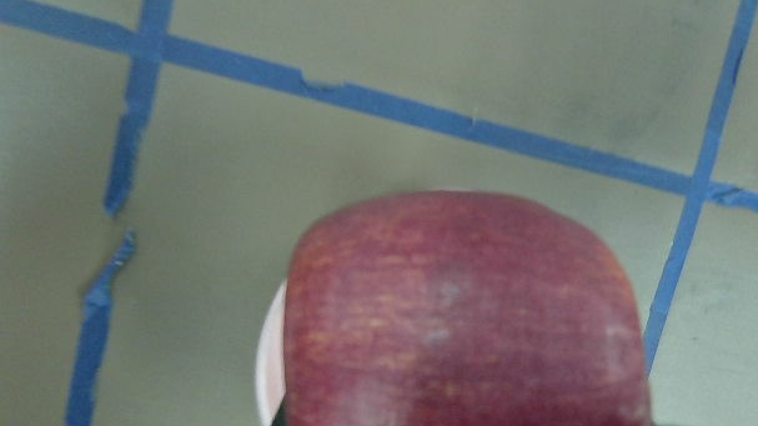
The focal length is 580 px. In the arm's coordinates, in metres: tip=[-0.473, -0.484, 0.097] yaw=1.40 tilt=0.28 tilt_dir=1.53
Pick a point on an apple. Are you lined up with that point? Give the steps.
Apple: pixel (467, 391)
Spot straight below the gripper: (382, 310)
Error right in the image ~ -0.017 m, ignoring height (the point only appears right of the landing spot because of the viewpoint)
Error up in the image ~ 0.028 m, ignoring height (the point only appears below the landing spot because of the viewpoint)
Image right, in the arm's axes = (cos(yaw), sin(yaw)) = (cos(1.40), sin(1.40)) = (0.170, 0.985)
Image up, in the arm's axes = (-sin(yaw), cos(yaw)) = (-0.985, 0.170)
Move = error right * image right + error up * image up = -0.017 * (0.170, 0.985) + 0.028 * (-0.985, 0.170) = (-0.030, -0.012) m
Goal = tip + move = (-0.473, -0.484) + (-0.030, -0.012) = (-0.503, -0.496) m
Length of the move = sqrt((-0.030)**2 + (-0.012)**2) = 0.032 m
Lined up (within 0.02 m)? 0.032 >= 0.02, so no
